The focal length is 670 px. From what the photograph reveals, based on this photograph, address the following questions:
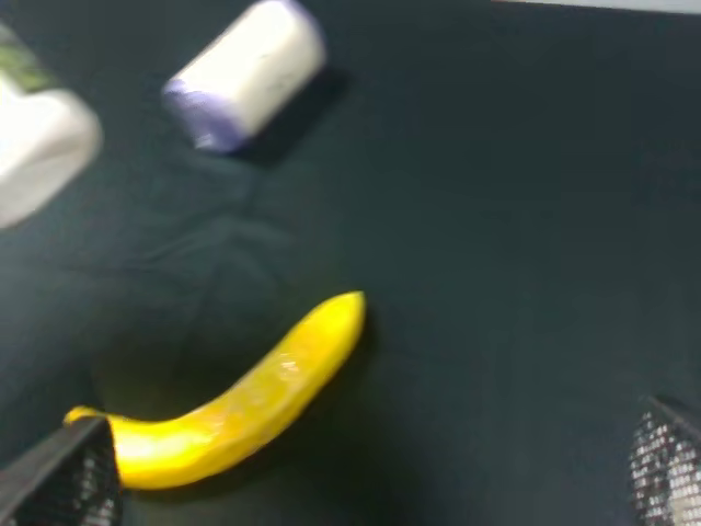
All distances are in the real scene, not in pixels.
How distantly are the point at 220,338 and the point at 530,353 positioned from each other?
0.19 meters

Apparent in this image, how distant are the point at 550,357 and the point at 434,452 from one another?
0.297 ft

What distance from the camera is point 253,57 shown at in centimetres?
48.1

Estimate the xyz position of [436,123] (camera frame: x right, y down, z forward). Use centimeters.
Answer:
(6.4, -10.8, 51.0)

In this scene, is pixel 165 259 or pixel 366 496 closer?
pixel 366 496

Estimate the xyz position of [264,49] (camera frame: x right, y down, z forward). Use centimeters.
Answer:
(-6.4, -15.5, 48.6)

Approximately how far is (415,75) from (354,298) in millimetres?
227

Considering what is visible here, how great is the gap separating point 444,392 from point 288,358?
94 mm

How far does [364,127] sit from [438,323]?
0.18 m

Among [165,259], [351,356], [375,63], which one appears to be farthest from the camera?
[375,63]

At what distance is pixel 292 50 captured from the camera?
1.641 feet

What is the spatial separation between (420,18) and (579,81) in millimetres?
151

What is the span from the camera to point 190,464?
0.35 m

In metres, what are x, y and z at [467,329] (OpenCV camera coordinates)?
(0.071, 0.040, 0.413)

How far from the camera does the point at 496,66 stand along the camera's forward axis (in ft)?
1.77

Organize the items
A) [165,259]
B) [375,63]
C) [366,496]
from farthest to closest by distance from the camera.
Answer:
[375,63], [165,259], [366,496]

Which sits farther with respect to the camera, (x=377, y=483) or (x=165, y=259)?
(x=165, y=259)

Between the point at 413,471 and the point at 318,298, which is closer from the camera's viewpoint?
the point at 413,471

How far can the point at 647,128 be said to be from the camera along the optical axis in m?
0.49

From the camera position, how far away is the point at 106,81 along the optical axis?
56.8 cm

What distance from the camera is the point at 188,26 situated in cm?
60.2

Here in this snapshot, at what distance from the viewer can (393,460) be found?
373 mm

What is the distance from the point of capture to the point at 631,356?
0.39 m
